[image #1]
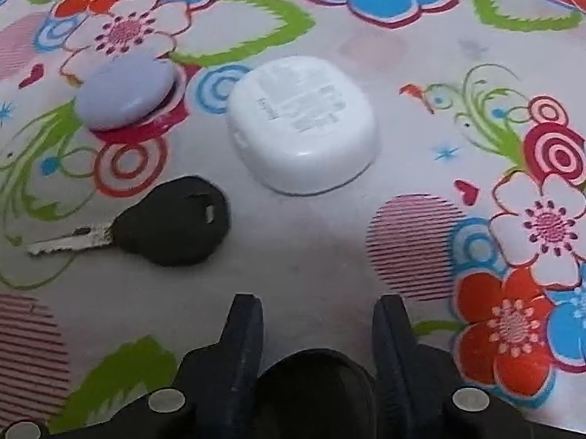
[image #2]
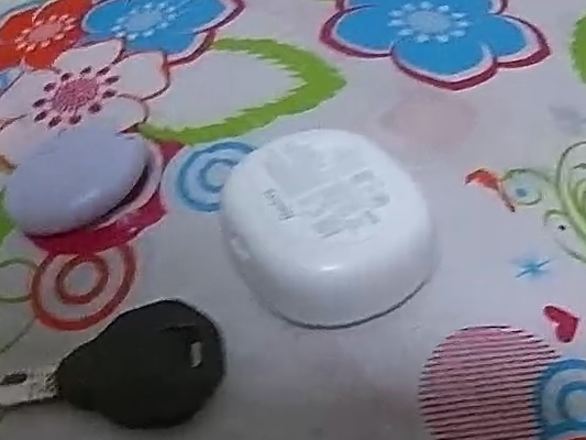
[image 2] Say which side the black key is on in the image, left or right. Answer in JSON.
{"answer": "left"}
